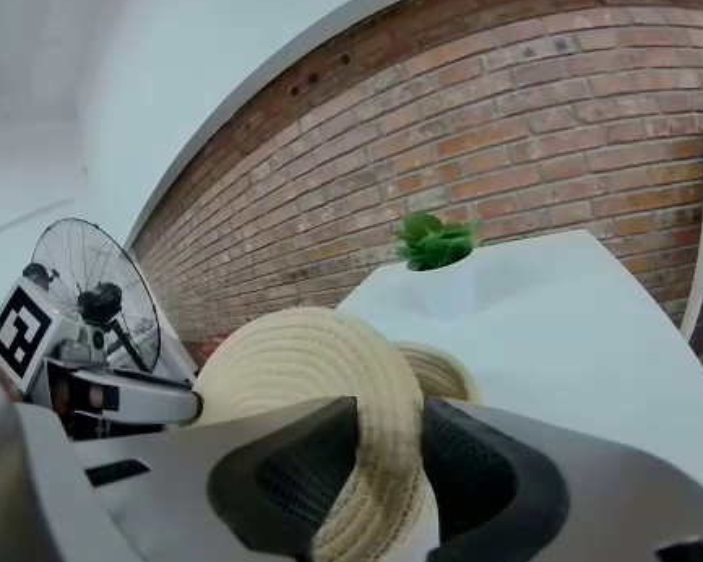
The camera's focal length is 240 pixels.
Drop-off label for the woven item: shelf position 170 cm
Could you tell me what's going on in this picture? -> A gripper is holding the edge of a round, beige woven item over a white surface, with a small green plant and a brick wall behind it.
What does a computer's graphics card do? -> It processes and produces the images that are shown on the screen.
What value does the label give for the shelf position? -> 170 cm
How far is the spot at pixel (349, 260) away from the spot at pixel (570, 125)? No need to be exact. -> 0.75 meters
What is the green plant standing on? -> The plant is in a white pot on a white tabletop.
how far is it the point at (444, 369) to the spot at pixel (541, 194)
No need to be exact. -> 0.57 meters
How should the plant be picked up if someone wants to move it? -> Gently, by its pot, keeping it upright.
